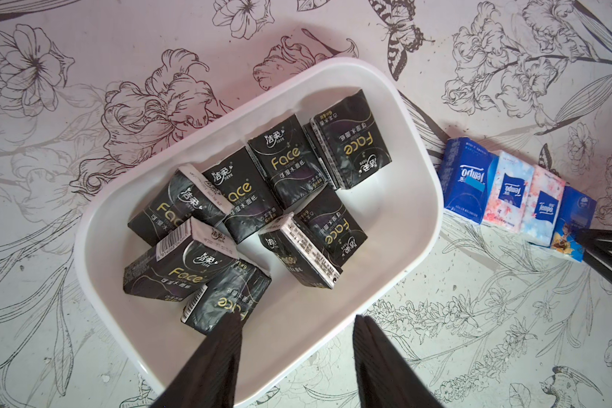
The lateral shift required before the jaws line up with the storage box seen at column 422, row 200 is 4.2 inches to the right.
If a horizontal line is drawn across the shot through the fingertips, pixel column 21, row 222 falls above it.
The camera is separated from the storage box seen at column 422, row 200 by 8.4 inches.
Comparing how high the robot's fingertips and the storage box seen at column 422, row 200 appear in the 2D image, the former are lower.
